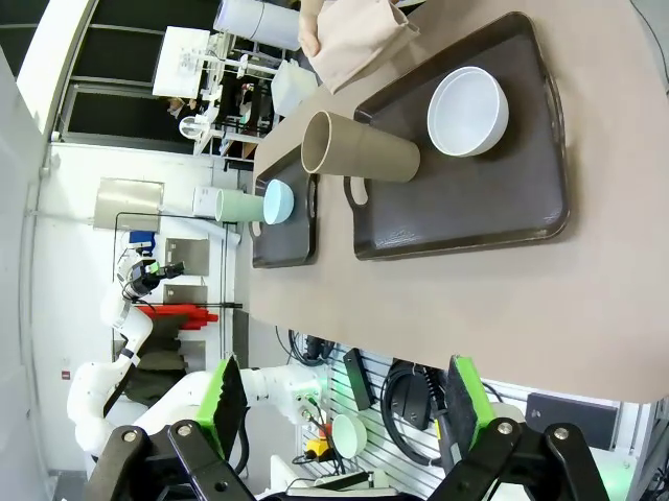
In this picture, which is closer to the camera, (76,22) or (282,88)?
(282,88)

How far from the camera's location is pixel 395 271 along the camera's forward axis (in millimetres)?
598

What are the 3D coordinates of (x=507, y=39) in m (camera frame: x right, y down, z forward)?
(0.223, -0.285, 0.400)

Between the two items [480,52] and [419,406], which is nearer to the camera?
[480,52]

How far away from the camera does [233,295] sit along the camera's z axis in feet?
14.982

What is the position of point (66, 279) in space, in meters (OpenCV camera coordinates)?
(-3.043, 0.235, 3.543)

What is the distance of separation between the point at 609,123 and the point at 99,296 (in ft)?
15.089

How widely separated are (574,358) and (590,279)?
84 millimetres

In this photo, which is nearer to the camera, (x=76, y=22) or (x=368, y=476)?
(x=368, y=476)

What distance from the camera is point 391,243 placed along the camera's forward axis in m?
0.609

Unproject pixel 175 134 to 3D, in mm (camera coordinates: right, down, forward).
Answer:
(-1927, -1496, 4127)

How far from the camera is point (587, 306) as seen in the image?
0.324 metres

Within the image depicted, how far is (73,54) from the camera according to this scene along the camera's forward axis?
3.295 metres

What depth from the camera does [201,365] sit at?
4.384m

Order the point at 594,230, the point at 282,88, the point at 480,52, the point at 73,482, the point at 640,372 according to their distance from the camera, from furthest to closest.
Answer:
the point at 73,482 → the point at 282,88 → the point at 480,52 → the point at 594,230 → the point at 640,372

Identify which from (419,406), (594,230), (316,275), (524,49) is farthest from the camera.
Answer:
(316,275)

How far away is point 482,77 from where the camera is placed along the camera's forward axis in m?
0.406

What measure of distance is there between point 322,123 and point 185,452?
49.4 cm

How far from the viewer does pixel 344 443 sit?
0.870 m

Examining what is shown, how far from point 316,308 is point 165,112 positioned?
166.58 inches

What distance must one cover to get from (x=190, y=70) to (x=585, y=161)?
3275 mm

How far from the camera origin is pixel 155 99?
3.971m

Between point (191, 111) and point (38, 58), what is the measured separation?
2.041 meters
